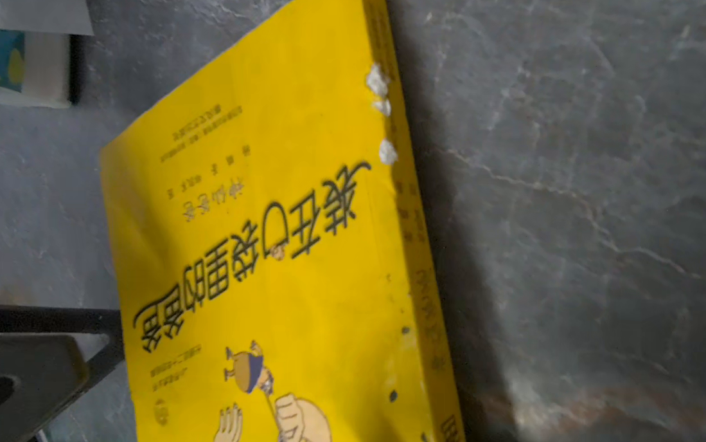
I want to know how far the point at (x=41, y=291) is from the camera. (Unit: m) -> approximately 0.32 meters
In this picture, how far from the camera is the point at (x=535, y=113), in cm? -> approximately 10 centimeters
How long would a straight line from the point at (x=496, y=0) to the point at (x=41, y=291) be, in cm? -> approximately 34 centimeters
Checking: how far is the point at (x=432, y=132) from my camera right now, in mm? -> approximately 117 millimeters
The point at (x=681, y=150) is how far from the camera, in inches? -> approximately 3 inches
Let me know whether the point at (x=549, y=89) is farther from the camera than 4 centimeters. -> yes
